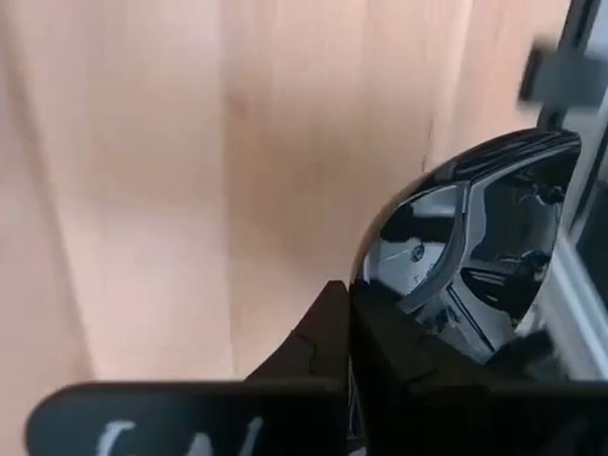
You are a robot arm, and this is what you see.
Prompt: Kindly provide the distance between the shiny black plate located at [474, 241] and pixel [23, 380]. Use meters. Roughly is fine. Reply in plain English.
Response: The distance separating the shiny black plate located at [474, 241] and pixel [23, 380] is roughly 0.13 m.

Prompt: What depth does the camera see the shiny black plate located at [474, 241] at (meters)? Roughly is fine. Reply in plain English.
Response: The shiny black plate located at [474, 241] lies at roughly 0.11 m from the camera.

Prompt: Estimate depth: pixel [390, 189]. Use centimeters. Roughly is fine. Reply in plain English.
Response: Pixel [390, 189] sits 16 cm from the camera.

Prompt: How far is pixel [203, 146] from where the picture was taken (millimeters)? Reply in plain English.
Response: The depth of pixel [203, 146] is 117 mm.

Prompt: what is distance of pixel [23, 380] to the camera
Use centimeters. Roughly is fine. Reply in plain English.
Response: In camera coordinates, pixel [23, 380] has a depth of 12 cm.

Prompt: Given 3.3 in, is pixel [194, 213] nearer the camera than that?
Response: No.

